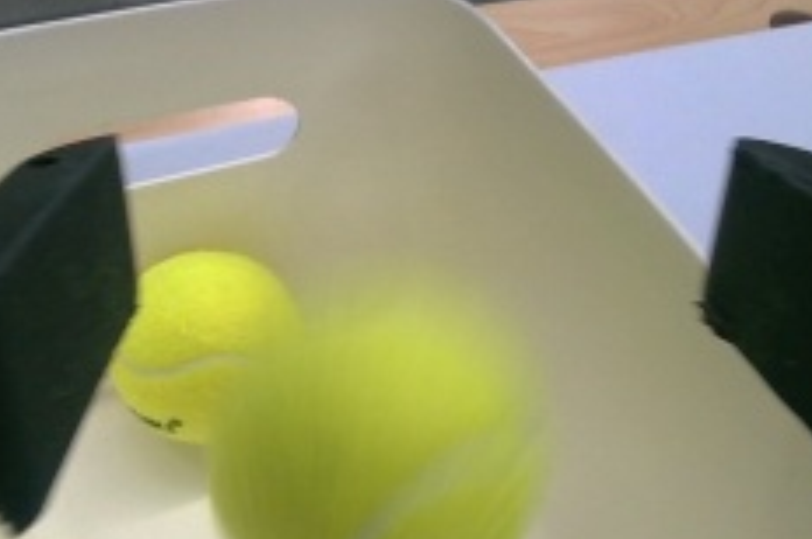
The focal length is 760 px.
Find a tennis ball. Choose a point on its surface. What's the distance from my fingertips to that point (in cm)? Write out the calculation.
Where the fingertips would meet: pixel (407, 215), depth ≈ 10.8 cm
Tennis ball: pixel (218, 309), depth ≈ 24.3 cm
Ahead = object depth − fingertip depth = 24.3 − 10.8 = 13.5 cm
Right of the fingertips ≈ -5.4 cm
Down from the fingertips ≈ 2.4 cm
Total distance = √(ahead² + right² + down²) = √(13.5² + (-5.4)² + 2.4²) = 14.7 cm
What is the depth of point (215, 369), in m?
0.239
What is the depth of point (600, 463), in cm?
21.8
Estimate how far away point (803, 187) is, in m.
0.085
